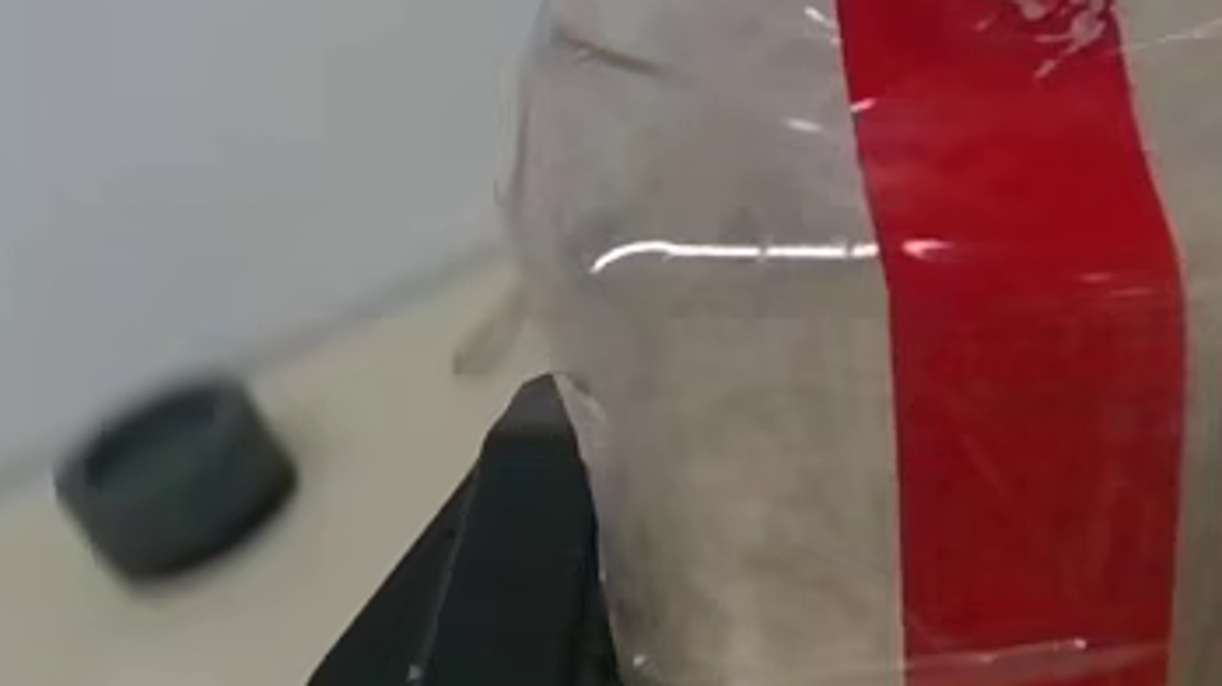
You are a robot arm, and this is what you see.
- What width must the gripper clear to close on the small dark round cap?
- Approximately 6.0 cm.
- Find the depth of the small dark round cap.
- Approximately 39.0 cm.
